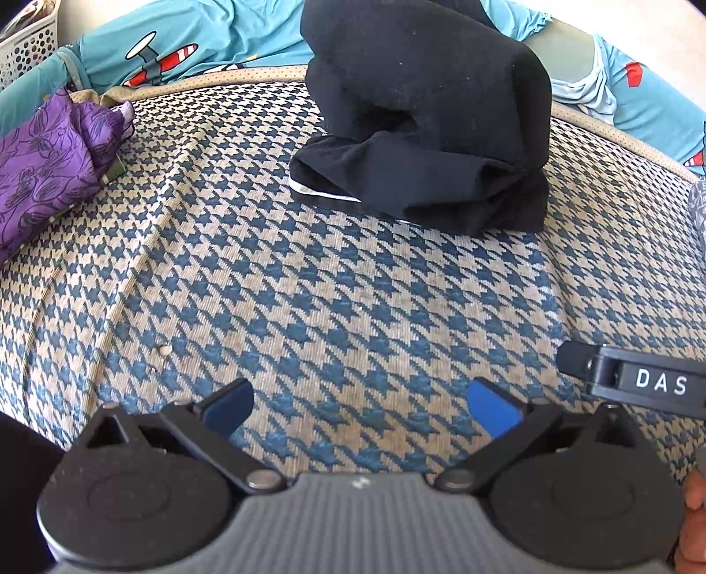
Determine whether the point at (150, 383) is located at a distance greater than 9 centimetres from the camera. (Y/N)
Y
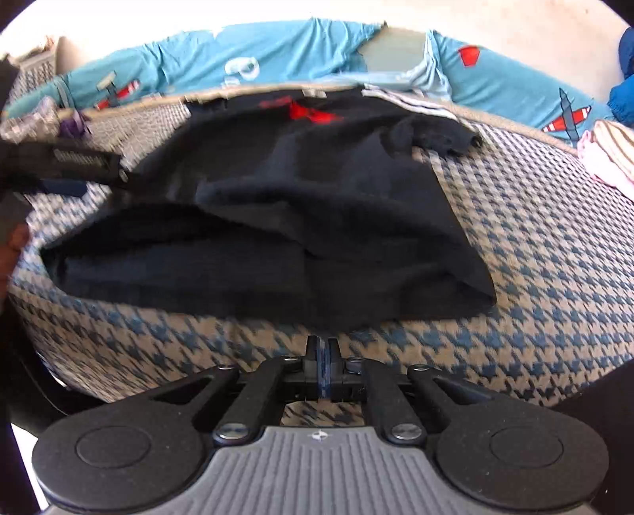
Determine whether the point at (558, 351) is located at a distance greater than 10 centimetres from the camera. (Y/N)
Y
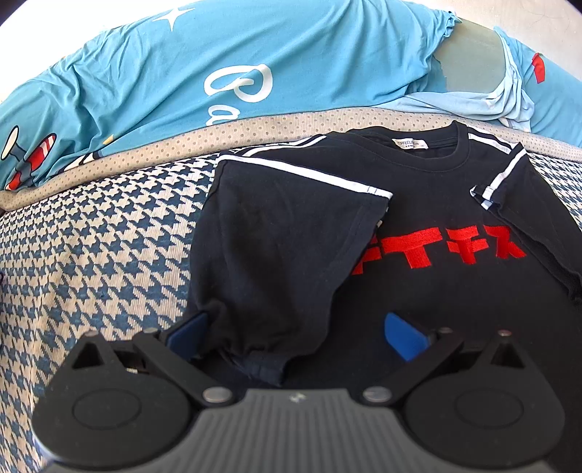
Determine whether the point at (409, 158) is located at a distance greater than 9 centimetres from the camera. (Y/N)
Y
